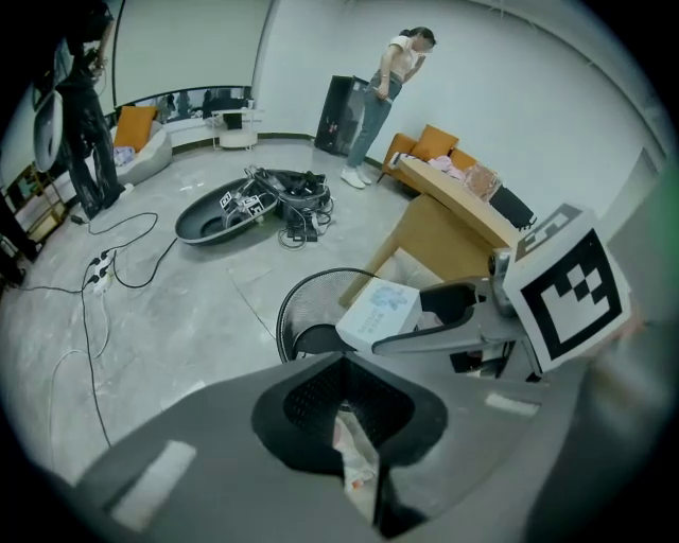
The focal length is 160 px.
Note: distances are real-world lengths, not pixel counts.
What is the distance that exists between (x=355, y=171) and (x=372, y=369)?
1668 mm

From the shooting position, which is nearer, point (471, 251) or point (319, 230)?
point (471, 251)

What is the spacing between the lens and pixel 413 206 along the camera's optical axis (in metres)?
0.253

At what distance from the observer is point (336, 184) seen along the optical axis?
1.236 metres

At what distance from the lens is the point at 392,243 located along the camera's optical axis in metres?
0.368

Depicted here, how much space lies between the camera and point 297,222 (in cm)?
73.2

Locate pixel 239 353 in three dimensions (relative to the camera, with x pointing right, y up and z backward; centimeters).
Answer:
(-28.7, -22.2, -37.6)

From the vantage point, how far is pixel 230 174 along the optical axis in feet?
3.178

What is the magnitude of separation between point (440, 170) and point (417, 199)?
1.479 metres

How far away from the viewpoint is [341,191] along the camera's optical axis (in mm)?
1154

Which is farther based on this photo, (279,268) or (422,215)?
(279,268)

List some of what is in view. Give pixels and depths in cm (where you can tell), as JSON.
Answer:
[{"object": "bin", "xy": [302, 314], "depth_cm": 50.5}, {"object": "thin crumpled wrapper", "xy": [355, 461]}]

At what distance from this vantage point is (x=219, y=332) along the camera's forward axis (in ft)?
1.276

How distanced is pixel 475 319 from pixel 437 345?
0.034m

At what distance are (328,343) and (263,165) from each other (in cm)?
152.1

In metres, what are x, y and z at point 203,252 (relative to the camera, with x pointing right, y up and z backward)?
(-0.559, 0.088, -0.523)

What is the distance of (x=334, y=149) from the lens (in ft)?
6.029

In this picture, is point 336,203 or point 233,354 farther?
point 336,203
